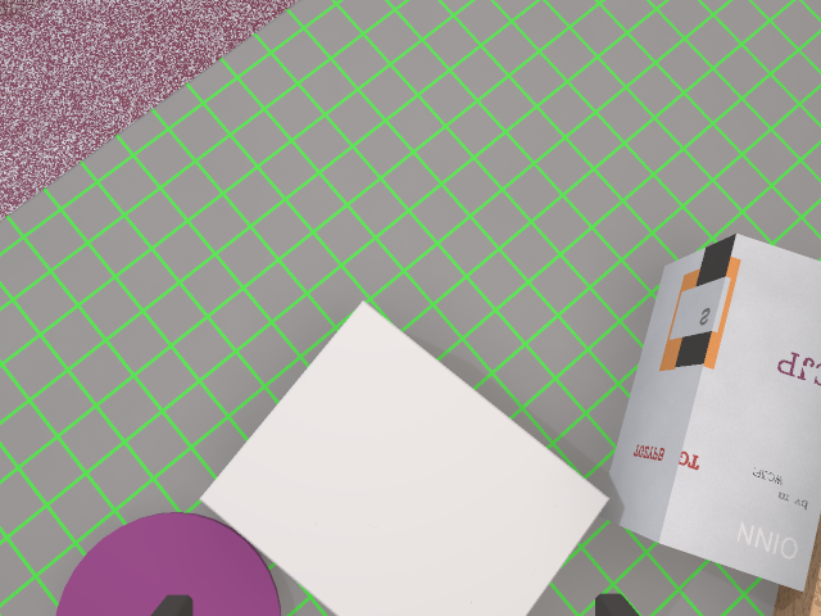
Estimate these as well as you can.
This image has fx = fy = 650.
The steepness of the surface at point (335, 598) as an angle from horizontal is 0°.
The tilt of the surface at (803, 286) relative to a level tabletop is 0°.
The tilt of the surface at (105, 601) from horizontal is 0°.
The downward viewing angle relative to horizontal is 80°.
